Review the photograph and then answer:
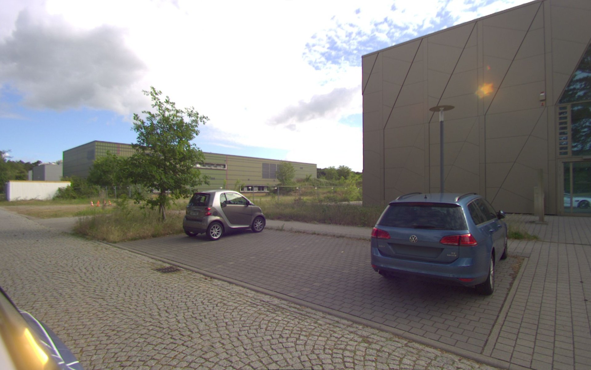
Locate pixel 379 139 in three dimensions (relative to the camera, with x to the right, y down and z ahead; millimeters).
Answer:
(5626, -2721, 19557)

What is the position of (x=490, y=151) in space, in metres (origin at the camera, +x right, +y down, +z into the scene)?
(10.12, -1.61, 15.60)

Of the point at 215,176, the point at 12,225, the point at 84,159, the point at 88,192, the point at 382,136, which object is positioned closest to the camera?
the point at 12,225

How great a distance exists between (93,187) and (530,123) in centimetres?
4955

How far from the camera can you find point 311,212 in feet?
46.4

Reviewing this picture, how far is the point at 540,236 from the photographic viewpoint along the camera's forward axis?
878 cm

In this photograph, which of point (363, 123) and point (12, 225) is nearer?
point (12, 225)

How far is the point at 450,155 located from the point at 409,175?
7.97ft

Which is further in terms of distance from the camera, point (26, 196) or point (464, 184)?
point (26, 196)

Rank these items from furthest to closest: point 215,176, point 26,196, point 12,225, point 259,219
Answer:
point 215,176, point 26,196, point 12,225, point 259,219

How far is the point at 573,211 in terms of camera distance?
13.5 m

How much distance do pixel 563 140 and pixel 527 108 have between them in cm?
202

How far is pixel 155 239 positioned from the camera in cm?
1038

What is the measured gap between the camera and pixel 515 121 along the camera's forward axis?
14.9m

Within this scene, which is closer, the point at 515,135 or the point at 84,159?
the point at 515,135

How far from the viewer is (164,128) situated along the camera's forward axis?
12.8 metres

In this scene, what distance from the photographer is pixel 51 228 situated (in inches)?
550

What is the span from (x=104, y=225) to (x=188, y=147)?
438 centimetres

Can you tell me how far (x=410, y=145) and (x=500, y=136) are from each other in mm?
4485

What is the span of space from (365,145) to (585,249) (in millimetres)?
13909

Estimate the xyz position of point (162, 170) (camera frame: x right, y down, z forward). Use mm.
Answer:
(-5793, -610, 13840)

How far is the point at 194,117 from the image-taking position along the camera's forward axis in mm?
12703

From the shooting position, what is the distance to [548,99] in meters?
14.1
